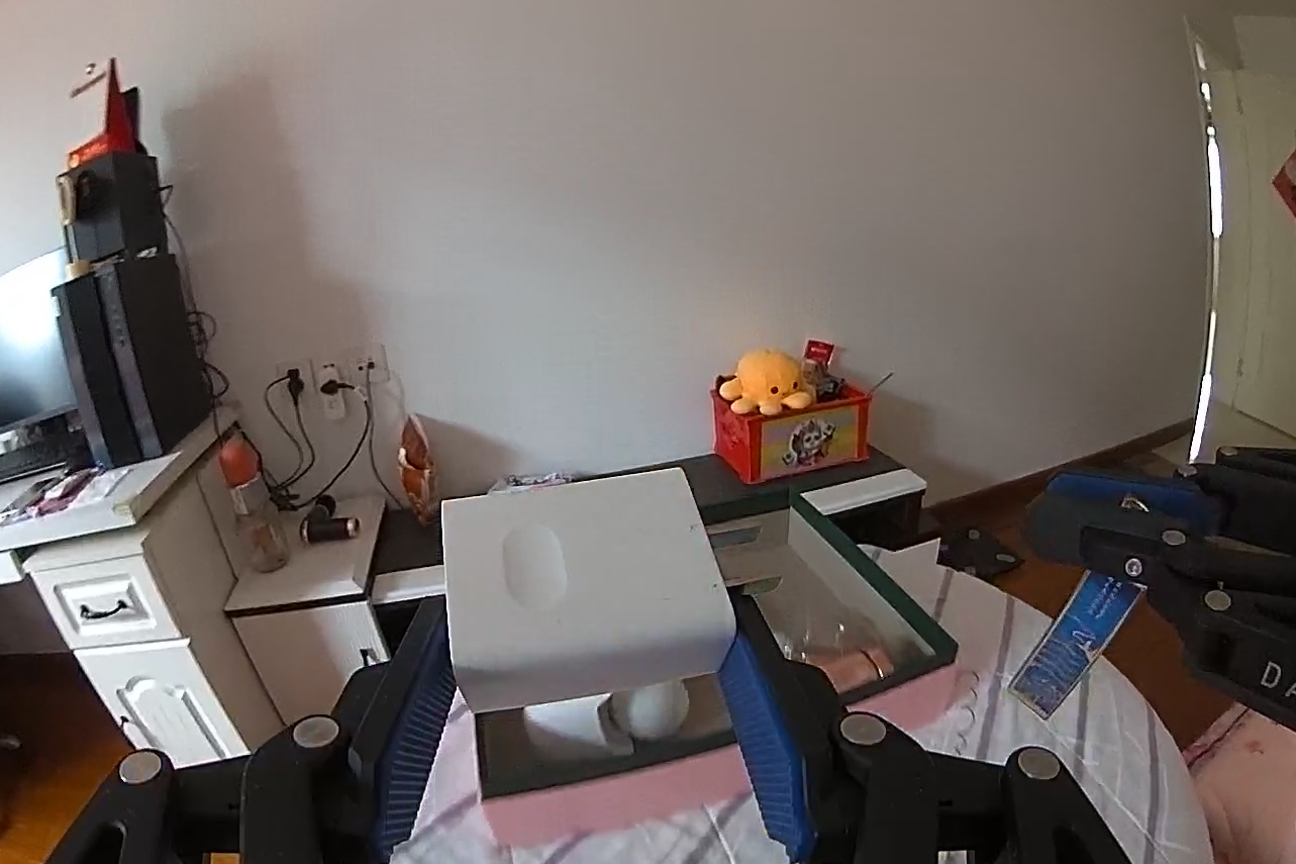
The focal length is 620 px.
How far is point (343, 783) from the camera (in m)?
0.068
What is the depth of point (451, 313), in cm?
130.6
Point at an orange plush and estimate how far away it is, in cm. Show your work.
Position in the image: (768, 384)
Edges: (720, 394), (802, 373)
Size in pixels = sqrt((802 - 720)^2 + (394 - 373)^2) = 85 px
Physical size ≈ 18.5 cm
Distance = focal length * physical size / size in pixels = 620 * 18.5 / 85 = 134.9 cm
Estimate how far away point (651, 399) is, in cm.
145.3
